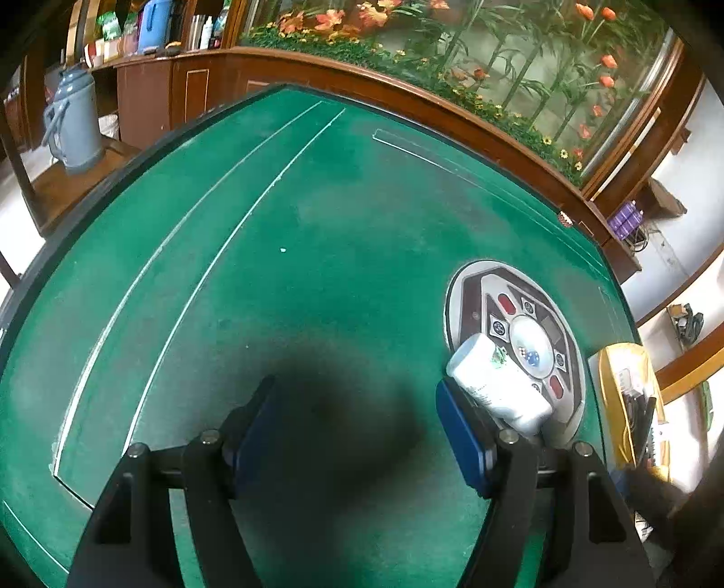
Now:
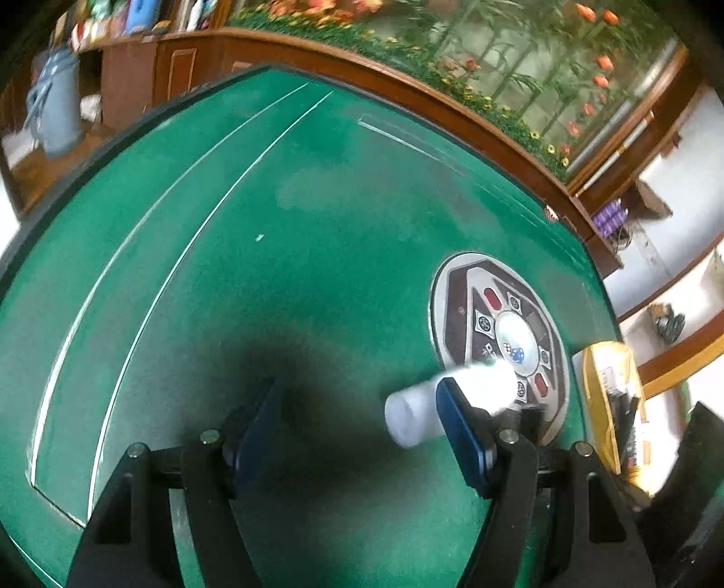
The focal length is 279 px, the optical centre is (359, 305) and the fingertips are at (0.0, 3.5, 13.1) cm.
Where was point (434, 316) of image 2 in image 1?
[449, 322]
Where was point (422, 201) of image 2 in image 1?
[436, 212]
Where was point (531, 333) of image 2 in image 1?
[546, 337]
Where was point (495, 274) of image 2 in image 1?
[509, 280]
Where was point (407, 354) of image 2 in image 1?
[423, 360]
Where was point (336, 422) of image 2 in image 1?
[352, 424]
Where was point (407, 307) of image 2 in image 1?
[423, 314]
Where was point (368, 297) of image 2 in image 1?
[384, 306]
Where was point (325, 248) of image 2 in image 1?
[342, 261]
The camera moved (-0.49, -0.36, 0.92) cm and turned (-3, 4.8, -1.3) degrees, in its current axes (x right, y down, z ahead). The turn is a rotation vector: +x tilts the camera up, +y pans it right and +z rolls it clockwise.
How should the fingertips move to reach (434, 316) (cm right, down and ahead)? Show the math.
Match in image 1: (449, 322)
Lens distortion: too large to triangulate
Depth ≈ 19.6 cm
Right of the camera ≈ 5.5 cm
Down from the camera ≈ 0.8 cm
From the fingertips = (right, down, depth) - fingertips = (5.5, 0.8, 19.6) - (0.0, 3.5, 13.1) = (5.5, -2.7, 6.5) cm
If I closed now, would that point be between the fingertips? no
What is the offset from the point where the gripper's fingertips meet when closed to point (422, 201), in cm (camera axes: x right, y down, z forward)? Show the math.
Match in image 1: (436, 212)
Lens distortion: small
Without the rotation = (436, 212) rotated by (3, -4.8, 1.3) degrees = (415, 199)
Parallax in x = 415 - 422 = -7 px, too small to triangulate
Depth ≈ 27.2 cm
Right of the camera ≈ 6.7 cm
Down from the camera ≈ -10.9 cm
From the fingertips = (right, down, depth) - fingertips = (6.7, -10.9, 27.2) - (0.0, 3.5, 13.1) = (6.7, -14.4, 14.1) cm
If I closed now, would that point be between the fingertips? no
